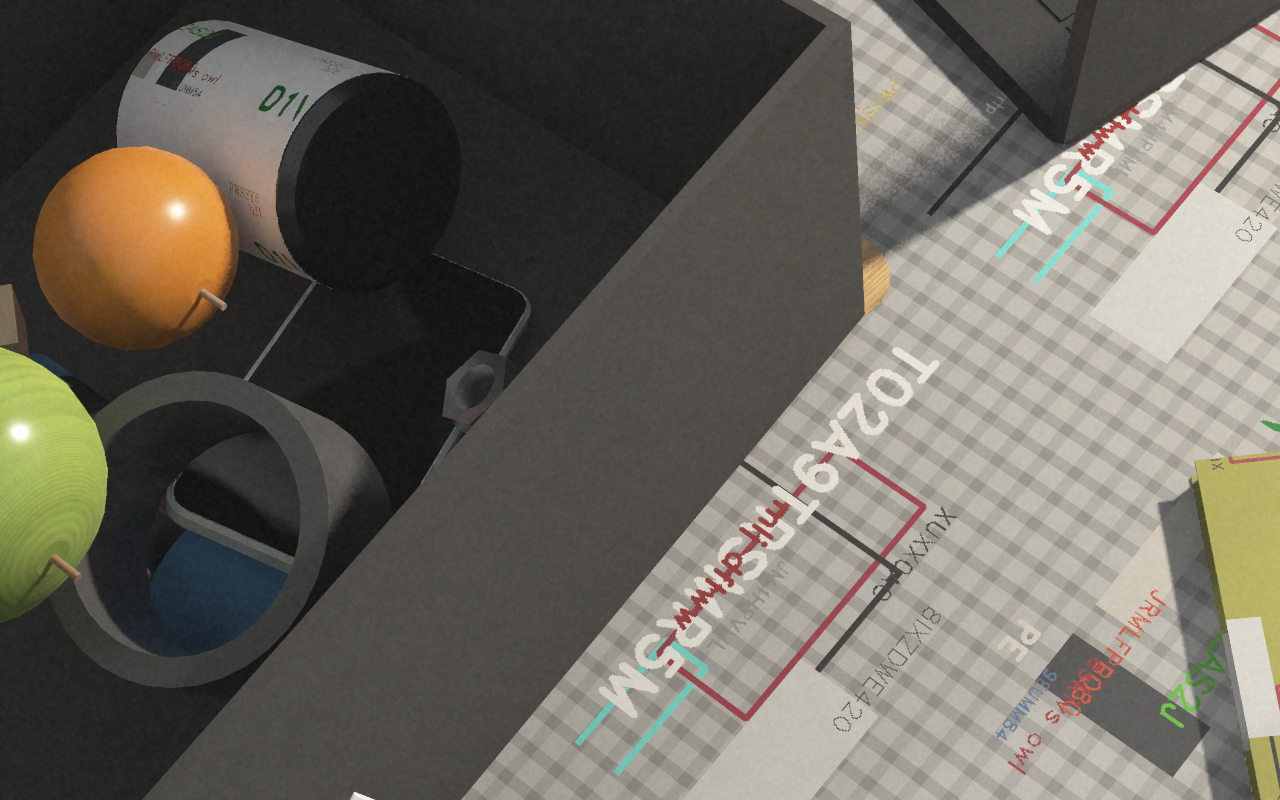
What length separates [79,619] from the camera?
0.70 meters

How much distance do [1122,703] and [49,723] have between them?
351mm

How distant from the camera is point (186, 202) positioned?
758 millimetres

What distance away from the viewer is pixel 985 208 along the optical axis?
85.4 centimetres

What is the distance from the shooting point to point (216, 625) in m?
0.76

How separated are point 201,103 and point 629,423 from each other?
198 mm

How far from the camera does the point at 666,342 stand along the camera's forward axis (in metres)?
0.70

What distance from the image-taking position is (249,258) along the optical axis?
873mm

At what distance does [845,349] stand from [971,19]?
139 millimetres

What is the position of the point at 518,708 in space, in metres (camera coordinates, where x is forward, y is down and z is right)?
(0.769, 0.099, -0.039)

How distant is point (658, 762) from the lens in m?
0.77

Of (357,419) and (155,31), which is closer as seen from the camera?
(357,419)

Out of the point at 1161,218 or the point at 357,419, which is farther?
the point at 1161,218

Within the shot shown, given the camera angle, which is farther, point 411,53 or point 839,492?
point 411,53

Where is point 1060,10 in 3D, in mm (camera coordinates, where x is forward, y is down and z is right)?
(874, -142, 153)

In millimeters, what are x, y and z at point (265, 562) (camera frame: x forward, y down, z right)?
(753, 51, -118)

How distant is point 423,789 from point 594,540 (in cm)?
9.3

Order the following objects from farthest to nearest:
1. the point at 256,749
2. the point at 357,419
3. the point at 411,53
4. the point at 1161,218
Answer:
the point at 411,53, the point at 1161,218, the point at 357,419, the point at 256,749

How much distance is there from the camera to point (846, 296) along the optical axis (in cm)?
81.2

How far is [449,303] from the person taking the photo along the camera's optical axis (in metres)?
0.83

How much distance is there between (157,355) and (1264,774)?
40.6 cm

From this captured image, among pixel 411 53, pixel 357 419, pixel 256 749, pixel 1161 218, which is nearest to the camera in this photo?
pixel 256 749

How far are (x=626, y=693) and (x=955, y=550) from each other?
119 mm
